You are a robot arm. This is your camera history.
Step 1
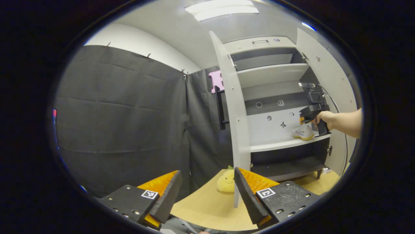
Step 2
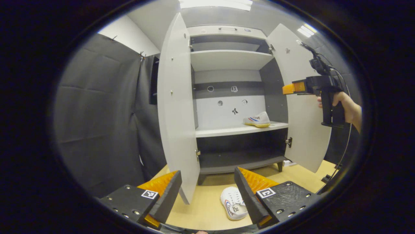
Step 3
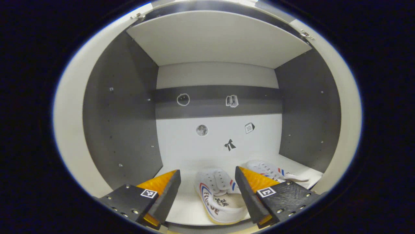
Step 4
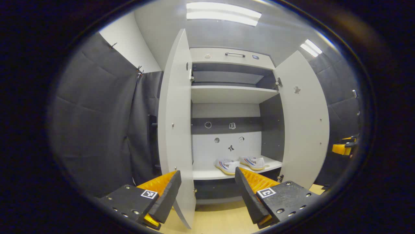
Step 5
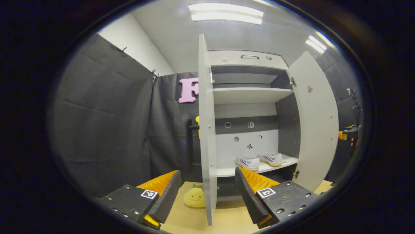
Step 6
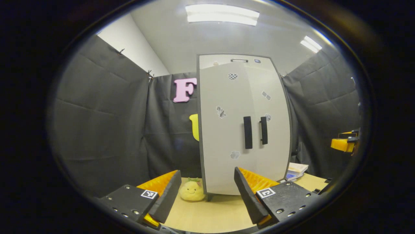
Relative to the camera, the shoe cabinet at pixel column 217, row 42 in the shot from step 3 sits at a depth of 9 inches.
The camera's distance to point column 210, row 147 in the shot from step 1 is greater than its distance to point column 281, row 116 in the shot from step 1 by 12 inches.
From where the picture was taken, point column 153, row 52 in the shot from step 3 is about 10 inches away.
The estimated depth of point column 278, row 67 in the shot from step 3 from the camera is 14 inches.
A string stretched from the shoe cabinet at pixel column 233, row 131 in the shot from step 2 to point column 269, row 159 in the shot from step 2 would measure 11 inches.
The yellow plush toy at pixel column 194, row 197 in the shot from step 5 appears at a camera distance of 19 inches.
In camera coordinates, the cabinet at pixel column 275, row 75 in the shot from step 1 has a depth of 21 inches.
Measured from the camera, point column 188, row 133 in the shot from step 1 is 42 inches away.
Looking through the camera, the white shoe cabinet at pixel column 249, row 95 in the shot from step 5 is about 24 inches away.
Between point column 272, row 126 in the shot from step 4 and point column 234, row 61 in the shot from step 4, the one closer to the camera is point column 234, row 61 in the shot from step 4.
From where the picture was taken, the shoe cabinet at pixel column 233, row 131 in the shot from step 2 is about 18 inches away.
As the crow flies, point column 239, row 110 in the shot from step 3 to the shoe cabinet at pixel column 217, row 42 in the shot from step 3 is 11 inches.
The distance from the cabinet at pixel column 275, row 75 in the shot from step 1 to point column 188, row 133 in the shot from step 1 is 39 inches.
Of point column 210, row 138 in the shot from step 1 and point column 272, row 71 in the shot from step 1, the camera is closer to point column 272, row 71 in the shot from step 1.
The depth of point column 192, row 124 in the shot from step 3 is 15 inches.
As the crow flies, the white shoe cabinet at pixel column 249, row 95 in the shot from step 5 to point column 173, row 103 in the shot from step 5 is 34 inches.
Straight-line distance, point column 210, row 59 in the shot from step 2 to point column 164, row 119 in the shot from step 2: 21 inches.
